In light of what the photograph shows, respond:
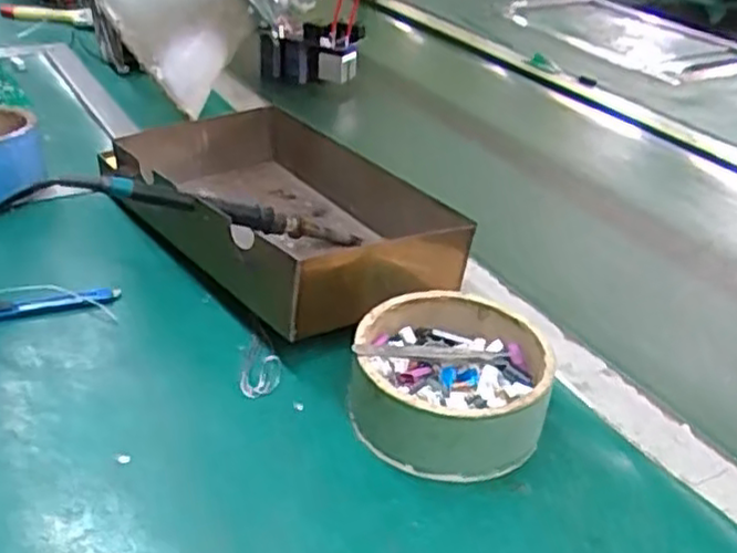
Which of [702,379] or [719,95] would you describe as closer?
[702,379]

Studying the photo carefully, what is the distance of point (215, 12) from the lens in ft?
2.72

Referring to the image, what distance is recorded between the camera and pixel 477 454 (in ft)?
1.42

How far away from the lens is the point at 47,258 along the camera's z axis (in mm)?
608

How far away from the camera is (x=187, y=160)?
74.8cm

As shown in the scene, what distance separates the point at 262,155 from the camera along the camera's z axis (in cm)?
73.3

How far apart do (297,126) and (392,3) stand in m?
0.84

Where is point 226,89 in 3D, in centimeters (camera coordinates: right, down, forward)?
(-19.2, -25.4, 103.2)

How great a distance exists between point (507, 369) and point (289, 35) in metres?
0.67

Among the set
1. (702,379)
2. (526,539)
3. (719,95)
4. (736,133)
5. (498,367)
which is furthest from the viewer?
(719,95)

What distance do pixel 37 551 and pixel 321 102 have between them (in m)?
0.71

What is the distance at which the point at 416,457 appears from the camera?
42.9cm

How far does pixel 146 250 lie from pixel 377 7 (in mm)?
986

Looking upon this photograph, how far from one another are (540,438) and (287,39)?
70.9cm

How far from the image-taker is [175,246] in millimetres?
598

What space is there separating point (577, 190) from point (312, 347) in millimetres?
356

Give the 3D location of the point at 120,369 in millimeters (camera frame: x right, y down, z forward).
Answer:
(-164, 62, 503)

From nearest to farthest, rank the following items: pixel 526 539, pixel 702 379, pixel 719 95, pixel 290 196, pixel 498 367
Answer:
pixel 526 539 < pixel 498 367 < pixel 702 379 < pixel 290 196 < pixel 719 95

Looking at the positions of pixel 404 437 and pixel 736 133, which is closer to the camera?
pixel 404 437

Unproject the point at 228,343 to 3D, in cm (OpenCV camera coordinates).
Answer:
(-9.8, 4.7, 53.3)

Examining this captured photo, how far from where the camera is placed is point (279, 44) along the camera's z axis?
1.02m

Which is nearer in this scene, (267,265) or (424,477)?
(424,477)

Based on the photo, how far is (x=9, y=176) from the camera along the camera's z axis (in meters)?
0.71
